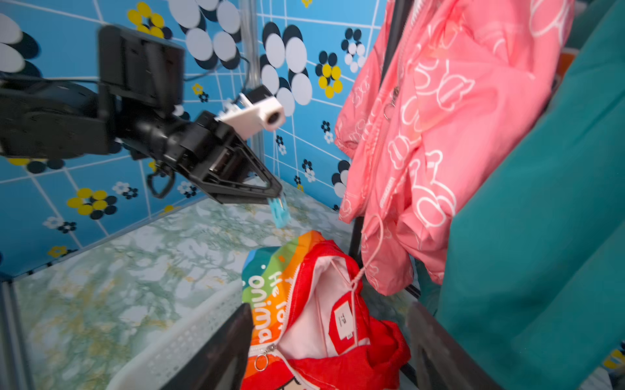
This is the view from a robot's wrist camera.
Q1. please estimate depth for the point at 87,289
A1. That's 47.7cm.

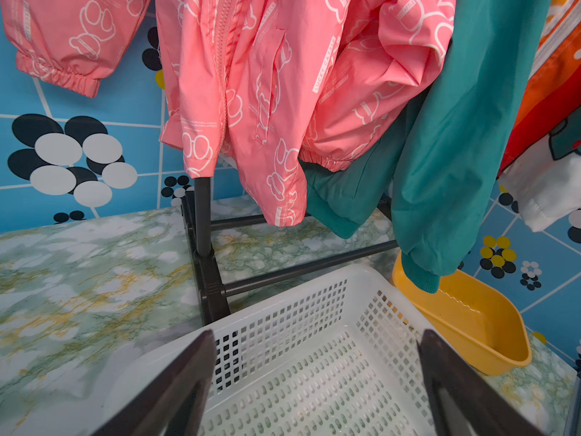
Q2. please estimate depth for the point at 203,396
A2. That's 9.3cm.

